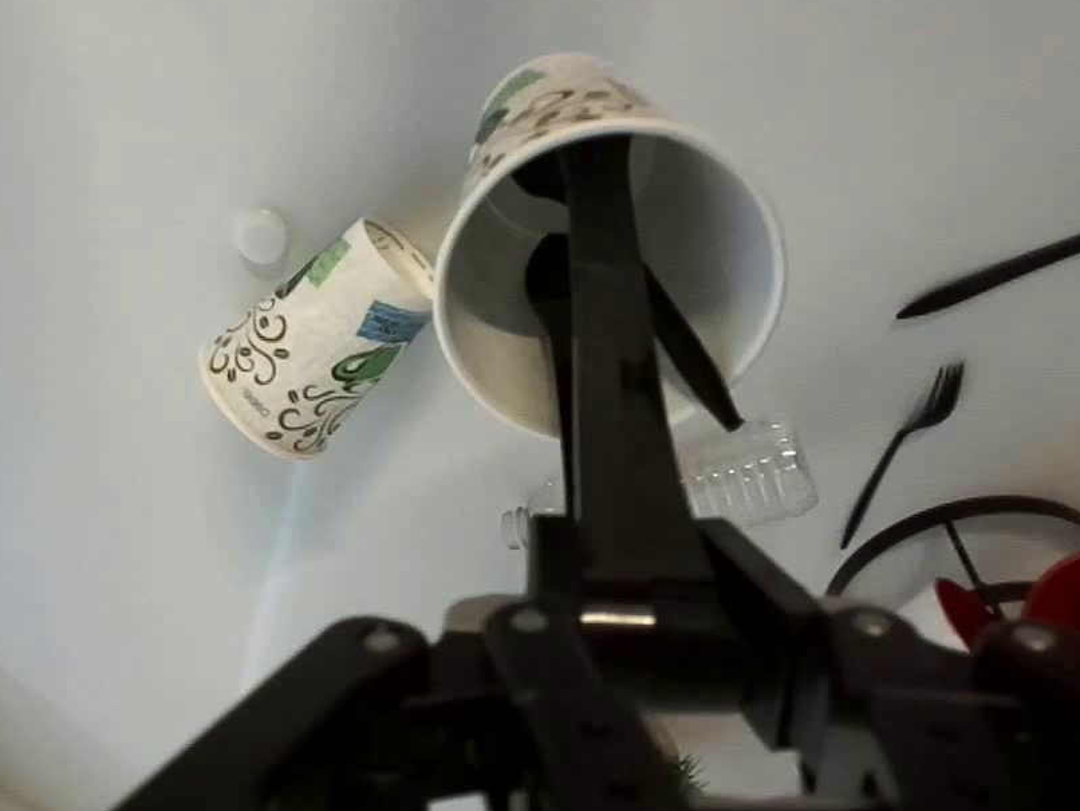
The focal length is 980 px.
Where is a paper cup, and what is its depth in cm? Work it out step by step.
Pixel: (290, 369)
Opposite edges: (283, 285), (369, 391)
Size in the image = √((369 − 283)² + (391 − 285)²) = 136 px
Real size ≈ 6.9 cm
Depth = focal length × real size ÷ size in the image = 980 × 6.9 ÷ 136 = 49.7 cm
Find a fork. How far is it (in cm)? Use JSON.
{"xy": [933, 412], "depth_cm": 58.3}
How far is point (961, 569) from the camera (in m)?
0.667
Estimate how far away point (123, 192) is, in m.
0.522
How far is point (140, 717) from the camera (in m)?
0.830
